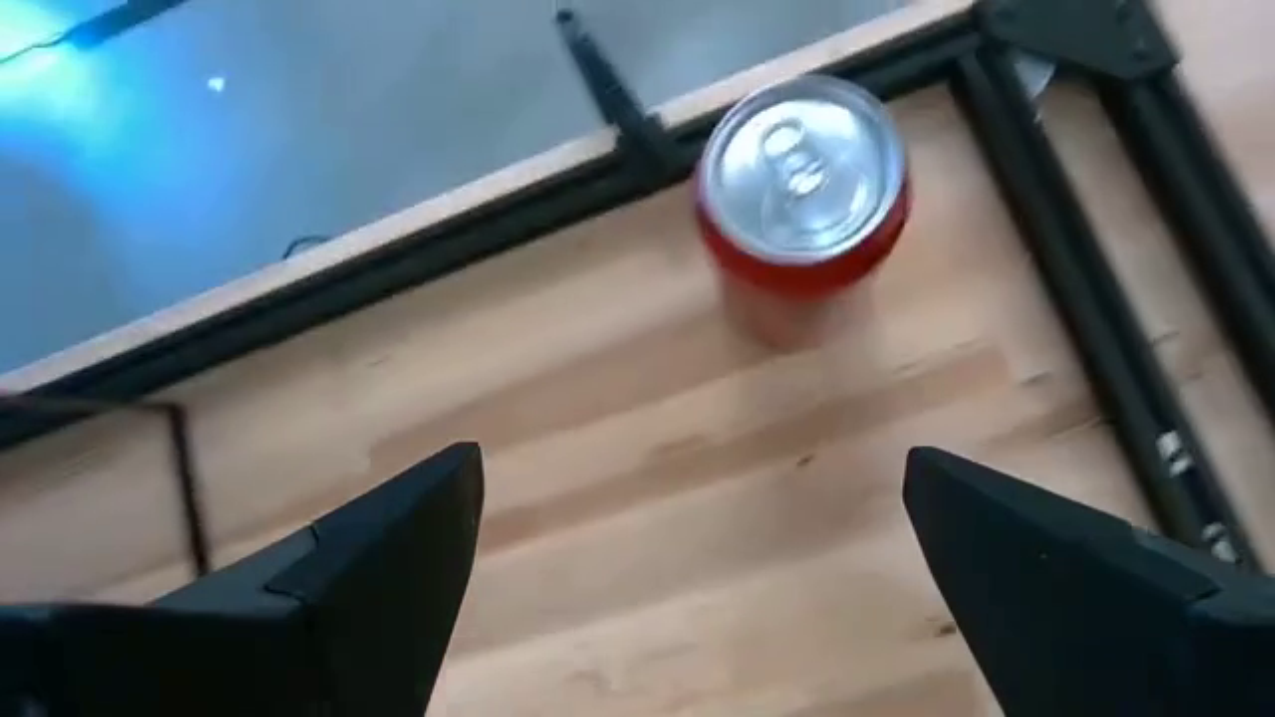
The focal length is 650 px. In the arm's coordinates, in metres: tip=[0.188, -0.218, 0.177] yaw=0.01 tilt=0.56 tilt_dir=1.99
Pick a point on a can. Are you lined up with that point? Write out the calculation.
Can: pixel (803, 196)
Spot straight below the gripper: (777, 461)
Gap right in the image ≈ 0.017 m
Gap up in the image ≈ 0.074 m
Image right, in the arm's axes = (cos(yaw), sin(yaw)) = (cos(0.01), sin(0.01)) = (1.000, 0.010)
Image up, in the arm's axes = (-sin(yaw), cos(yaw)) = (-0.010, 1.000)
Move = gap right × image right + gap up × image up = 0.017 × (1.000, 0.010) + 0.074 × (-0.010, 1.000) = (0.016, 0.074) m
New position = tip + move = (0.188, -0.218) + (0.016, 0.074) = (0.204, -0.144) m
Distance to move = √(0.016² + 0.074²) = 0.076 m
Lined up (within 0.02 m)? 0.076 ≥ 0.02, so no
